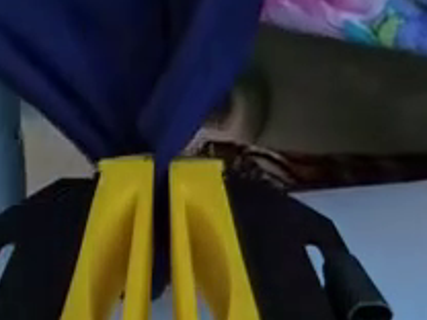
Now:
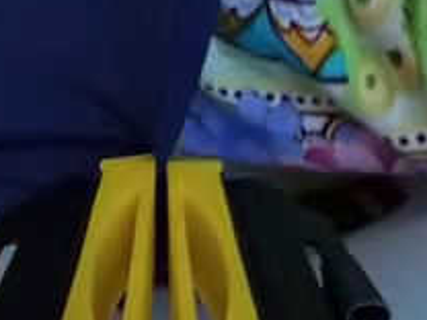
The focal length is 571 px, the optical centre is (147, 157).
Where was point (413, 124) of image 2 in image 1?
out of view
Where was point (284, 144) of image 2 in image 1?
out of view
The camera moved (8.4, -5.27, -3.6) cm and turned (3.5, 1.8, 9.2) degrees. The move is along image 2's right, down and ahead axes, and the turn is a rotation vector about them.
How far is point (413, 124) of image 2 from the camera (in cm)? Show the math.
Same point in image 1: out of view, so can't triangulate
Estimated depth ≈ 18.9 cm
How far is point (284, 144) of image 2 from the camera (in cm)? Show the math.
Same point in image 1: out of view, so can't triangulate
Estimated depth ≈ 24.8 cm
